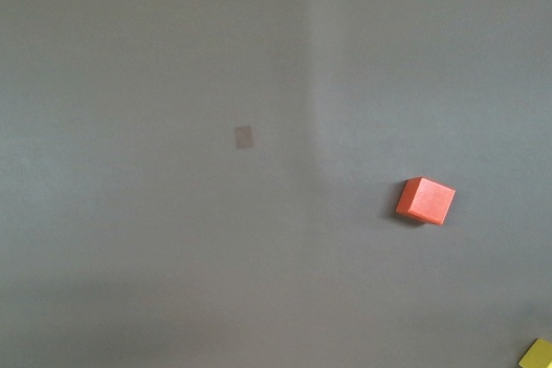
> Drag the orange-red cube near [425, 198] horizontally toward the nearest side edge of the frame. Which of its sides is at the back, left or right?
left
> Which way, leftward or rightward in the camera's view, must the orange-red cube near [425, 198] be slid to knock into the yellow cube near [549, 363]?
rightward
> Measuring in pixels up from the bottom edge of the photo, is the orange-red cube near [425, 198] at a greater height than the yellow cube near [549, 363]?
yes
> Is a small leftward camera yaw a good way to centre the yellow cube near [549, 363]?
no
